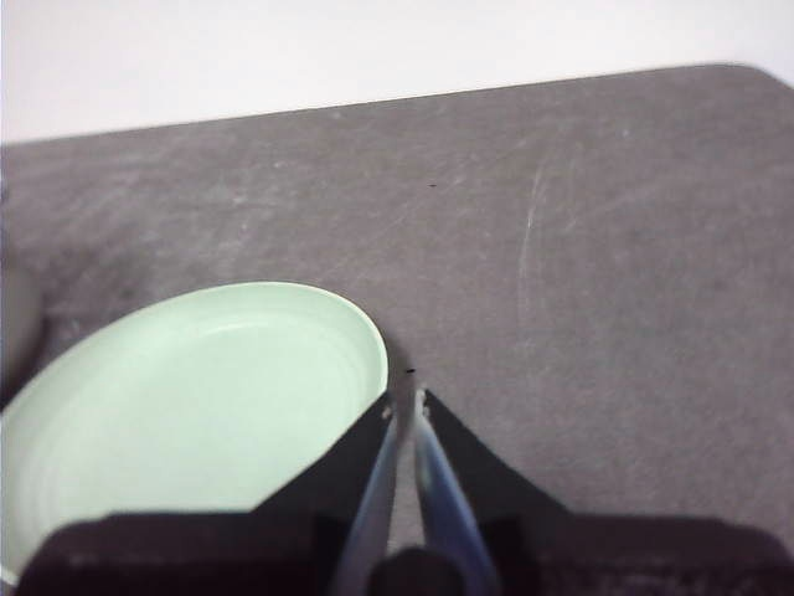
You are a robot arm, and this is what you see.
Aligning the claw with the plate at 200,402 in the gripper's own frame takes 4.4 inches left and 3.7 inches down.
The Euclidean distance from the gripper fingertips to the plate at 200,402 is 8.2 inches.
